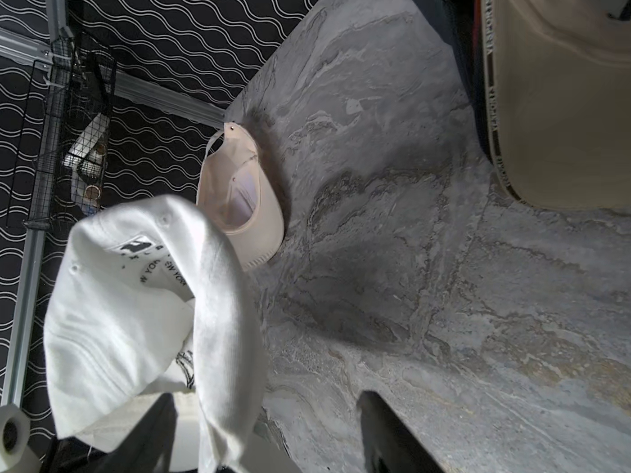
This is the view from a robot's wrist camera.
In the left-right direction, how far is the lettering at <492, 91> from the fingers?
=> right: 11.1 centimeters
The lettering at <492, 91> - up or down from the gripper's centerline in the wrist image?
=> up
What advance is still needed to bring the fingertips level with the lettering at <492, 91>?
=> 10.6 centimeters
